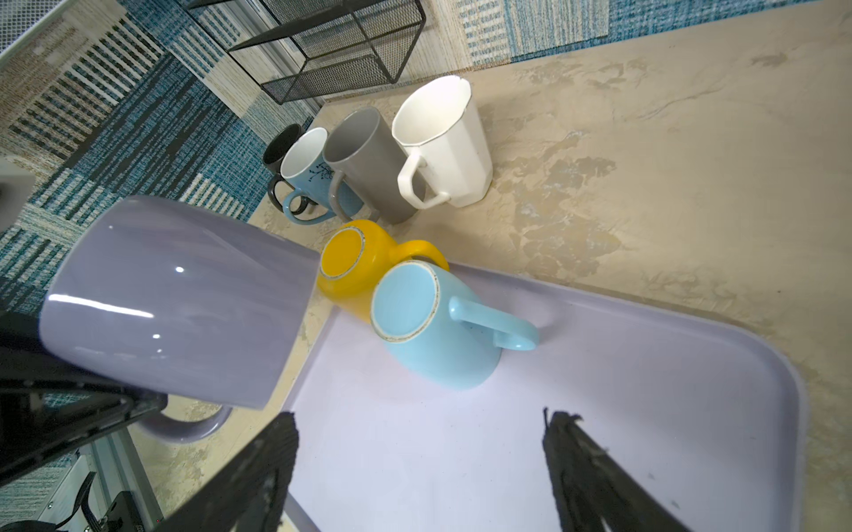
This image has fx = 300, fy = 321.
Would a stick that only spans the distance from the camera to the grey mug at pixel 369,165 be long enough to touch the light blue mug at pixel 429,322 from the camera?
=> Yes
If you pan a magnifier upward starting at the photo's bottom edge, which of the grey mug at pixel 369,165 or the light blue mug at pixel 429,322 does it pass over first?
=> The light blue mug
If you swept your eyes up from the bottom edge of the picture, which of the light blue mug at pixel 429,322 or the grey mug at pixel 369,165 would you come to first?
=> The light blue mug
